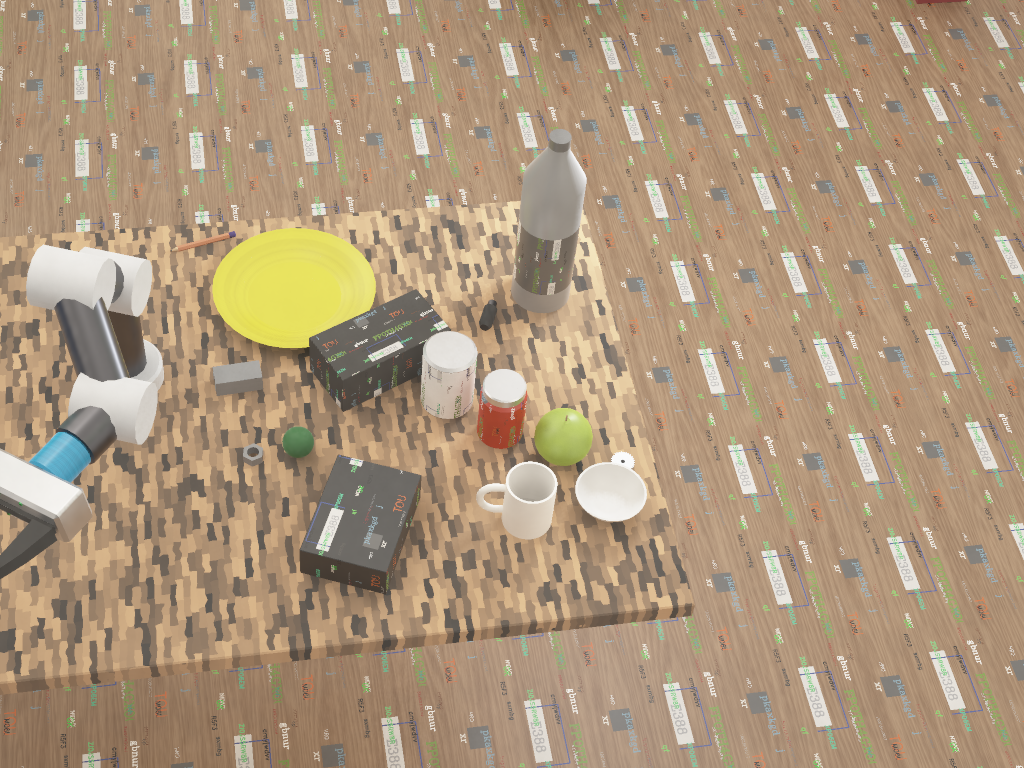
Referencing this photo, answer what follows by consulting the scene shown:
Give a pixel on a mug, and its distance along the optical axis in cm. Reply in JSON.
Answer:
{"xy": [524, 500], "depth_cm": 211.4}

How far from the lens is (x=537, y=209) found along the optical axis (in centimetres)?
227.1

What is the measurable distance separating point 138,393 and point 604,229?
1.767 m

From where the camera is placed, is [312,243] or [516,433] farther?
[312,243]

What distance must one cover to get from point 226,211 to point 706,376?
42.42 inches

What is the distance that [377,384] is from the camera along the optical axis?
7.510 feet

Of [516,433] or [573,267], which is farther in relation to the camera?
[573,267]

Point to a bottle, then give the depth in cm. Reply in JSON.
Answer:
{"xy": [548, 227], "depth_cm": 229.0}

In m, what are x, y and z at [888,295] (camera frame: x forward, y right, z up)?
(3.490, 0.800, 0.188)

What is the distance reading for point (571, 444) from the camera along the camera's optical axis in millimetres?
2204

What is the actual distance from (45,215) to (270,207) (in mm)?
469

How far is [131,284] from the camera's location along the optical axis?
210.0cm

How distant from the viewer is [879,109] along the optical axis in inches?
152.24

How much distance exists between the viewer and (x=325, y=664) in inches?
111.72

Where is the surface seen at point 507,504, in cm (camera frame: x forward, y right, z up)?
(214.4, -0.6, -15.7)

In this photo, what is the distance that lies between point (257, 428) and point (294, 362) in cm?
12.7

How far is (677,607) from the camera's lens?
2.129 metres

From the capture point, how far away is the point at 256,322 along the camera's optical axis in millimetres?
2368

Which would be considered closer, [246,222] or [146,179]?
[246,222]
